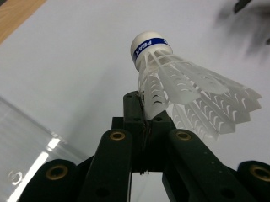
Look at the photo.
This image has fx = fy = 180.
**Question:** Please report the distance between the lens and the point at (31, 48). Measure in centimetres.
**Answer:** 32.9cm

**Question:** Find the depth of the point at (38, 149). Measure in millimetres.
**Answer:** 265mm

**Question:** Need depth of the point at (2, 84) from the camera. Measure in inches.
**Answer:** 11.7in

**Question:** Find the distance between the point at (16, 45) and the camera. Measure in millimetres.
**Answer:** 329mm

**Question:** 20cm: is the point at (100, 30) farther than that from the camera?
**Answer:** yes

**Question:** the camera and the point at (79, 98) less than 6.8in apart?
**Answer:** no

